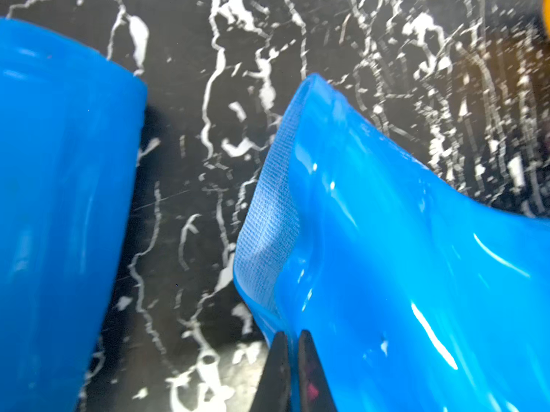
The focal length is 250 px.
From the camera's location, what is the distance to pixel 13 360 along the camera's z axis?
0.092m

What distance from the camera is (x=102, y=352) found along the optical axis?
5.04 inches

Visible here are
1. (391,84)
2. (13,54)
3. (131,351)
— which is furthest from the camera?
(391,84)

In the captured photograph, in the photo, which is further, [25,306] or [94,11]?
[94,11]

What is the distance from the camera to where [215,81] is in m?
0.145

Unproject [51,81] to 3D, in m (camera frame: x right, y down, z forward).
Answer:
(-0.080, -0.042, 0.095)

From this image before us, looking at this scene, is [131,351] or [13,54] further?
[131,351]

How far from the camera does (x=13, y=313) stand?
0.092 m

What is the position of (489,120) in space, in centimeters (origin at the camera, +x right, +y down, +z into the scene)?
(15.3, -5.7, 16.5)

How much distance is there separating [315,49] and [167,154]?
10.8 cm

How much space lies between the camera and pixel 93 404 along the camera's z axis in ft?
0.411

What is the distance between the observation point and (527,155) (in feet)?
0.546

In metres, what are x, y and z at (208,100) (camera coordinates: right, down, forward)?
(-0.037, -0.056, 0.144)

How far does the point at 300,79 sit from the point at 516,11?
0.608 feet

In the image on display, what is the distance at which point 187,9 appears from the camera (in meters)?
0.146

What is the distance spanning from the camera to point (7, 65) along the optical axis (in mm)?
88

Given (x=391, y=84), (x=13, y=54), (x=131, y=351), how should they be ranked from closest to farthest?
(x=13, y=54) < (x=131, y=351) < (x=391, y=84)

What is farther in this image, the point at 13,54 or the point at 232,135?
the point at 232,135

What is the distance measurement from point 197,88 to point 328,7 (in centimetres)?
9.8

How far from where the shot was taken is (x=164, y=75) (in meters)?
0.141

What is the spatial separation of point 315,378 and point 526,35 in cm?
27.0

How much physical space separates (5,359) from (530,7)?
35.9cm

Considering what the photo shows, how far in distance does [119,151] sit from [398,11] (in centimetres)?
19.0
